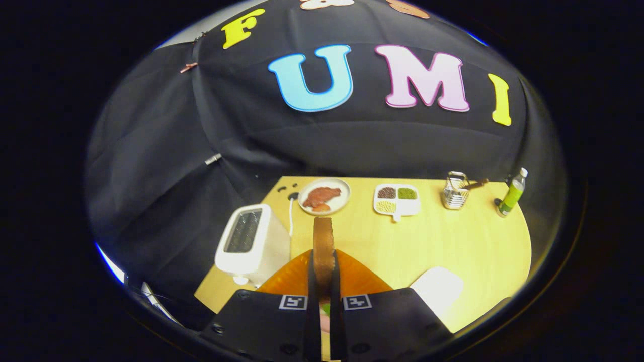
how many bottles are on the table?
there's one bottle on the table.
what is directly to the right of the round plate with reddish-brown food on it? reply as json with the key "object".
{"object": "white divided dish"}
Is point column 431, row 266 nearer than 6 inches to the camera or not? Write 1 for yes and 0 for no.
0
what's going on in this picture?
a fisheye view from a gripper holding a brown, flat-looking item over a light wooden table with a toaster-like white appliance, some food dishes and a bottle, in front of a black cloth with colorful letters on it.
